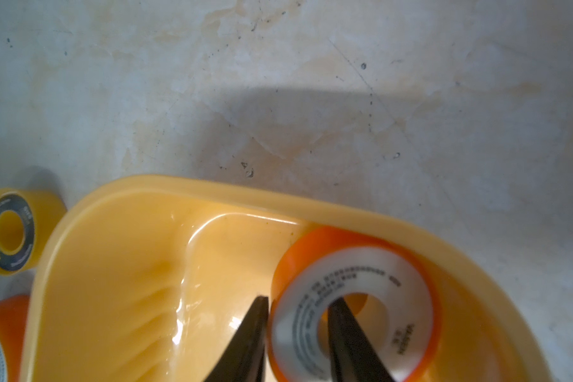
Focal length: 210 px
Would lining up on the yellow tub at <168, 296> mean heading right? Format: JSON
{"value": false}

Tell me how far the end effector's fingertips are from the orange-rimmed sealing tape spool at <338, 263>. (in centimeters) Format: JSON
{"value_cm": 3.8}

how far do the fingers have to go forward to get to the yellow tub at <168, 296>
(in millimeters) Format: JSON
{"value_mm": 23}

